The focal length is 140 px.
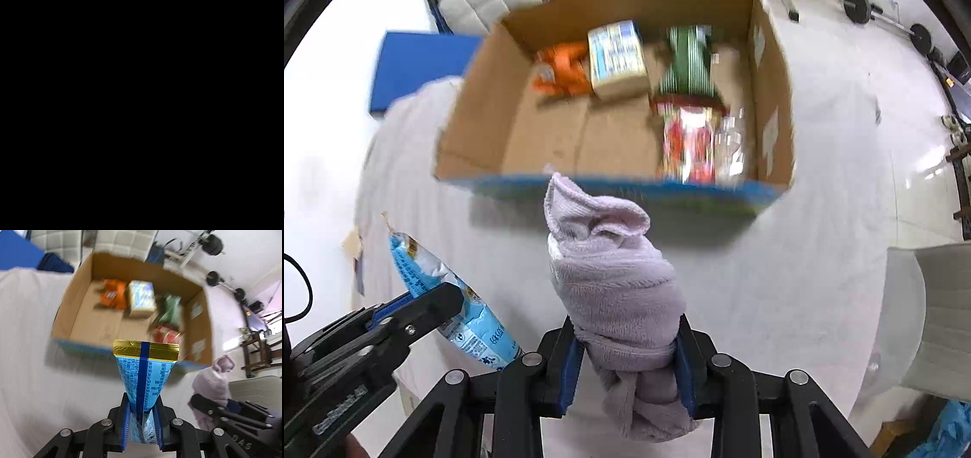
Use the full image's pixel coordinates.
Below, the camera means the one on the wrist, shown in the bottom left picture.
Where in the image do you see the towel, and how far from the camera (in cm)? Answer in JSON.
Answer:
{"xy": [214, 378], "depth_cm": 13.6}

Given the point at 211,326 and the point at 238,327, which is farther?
the point at 238,327

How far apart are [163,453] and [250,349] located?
2.264 meters

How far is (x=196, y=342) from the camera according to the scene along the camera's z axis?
0.344 metres

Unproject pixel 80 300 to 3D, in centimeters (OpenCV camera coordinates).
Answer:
(-15.6, -11.9, 31.7)

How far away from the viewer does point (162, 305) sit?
1.274 ft

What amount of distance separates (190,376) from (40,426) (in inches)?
16.85

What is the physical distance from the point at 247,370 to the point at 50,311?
7.468 ft

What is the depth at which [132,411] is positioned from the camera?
3.74 inches

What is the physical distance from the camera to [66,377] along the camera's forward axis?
0.271 m

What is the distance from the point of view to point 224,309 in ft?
5.827

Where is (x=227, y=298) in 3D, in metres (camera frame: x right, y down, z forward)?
(1.504, -0.851, 1.947)

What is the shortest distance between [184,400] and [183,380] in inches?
2.25

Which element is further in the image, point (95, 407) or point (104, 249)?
point (104, 249)

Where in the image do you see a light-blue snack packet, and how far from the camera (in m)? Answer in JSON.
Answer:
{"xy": [146, 373], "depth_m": 0.075}

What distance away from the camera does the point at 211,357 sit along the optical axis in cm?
27.5

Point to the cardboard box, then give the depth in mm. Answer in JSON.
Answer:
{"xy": [73, 298], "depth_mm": 261}

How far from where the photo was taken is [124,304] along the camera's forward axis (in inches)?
13.83

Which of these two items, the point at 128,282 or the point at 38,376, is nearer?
the point at 38,376

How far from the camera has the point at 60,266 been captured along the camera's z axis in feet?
2.079

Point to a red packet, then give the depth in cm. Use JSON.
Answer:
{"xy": [168, 335], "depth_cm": 34.7}

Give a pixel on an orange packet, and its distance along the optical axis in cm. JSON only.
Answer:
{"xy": [114, 294], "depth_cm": 32.9}

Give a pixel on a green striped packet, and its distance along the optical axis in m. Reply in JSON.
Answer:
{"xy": [170, 310], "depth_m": 0.355}
